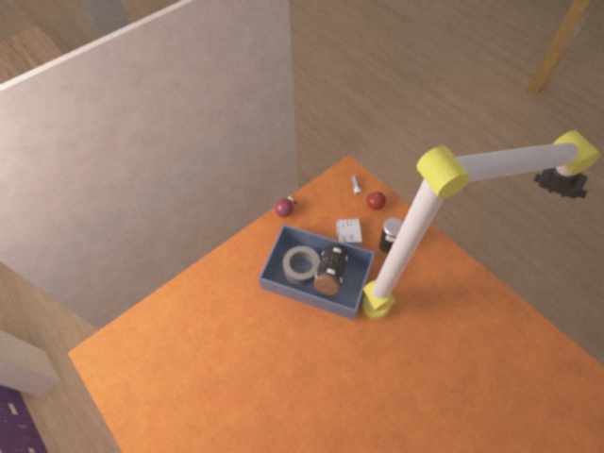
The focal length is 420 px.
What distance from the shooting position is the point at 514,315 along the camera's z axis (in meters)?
1.251

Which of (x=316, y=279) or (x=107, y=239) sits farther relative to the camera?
(x=107, y=239)

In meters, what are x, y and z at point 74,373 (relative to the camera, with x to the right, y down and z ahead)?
(-1.046, 0.673, 1.944)

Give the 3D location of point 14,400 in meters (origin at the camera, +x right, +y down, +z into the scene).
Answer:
(-1.228, 0.744, 1.811)

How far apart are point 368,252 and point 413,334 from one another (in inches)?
10.67

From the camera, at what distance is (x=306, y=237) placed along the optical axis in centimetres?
135.0

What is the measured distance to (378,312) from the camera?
122.9 cm

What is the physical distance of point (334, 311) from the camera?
1.251m

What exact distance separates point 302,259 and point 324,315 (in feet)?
0.651

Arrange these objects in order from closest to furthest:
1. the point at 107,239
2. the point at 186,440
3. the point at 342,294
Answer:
the point at 186,440 < the point at 342,294 < the point at 107,239

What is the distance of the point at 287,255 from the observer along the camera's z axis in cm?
131.5

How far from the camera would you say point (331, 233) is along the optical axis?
4.625ft

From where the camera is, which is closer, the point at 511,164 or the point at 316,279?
the point at 511,164

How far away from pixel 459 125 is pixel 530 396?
192.2 cm

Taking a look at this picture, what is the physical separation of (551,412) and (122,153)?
1.420 m

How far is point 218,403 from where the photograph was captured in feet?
3.758

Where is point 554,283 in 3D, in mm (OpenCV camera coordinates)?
(1259, 285, 2114)

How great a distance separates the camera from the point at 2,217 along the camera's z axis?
3.868 feet

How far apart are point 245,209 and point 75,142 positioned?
919 millimetres

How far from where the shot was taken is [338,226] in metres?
1.390

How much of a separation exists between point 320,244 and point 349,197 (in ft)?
0.751

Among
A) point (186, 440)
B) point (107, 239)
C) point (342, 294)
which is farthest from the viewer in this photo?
point (107, 239)

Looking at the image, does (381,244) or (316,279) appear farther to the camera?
(381,244)
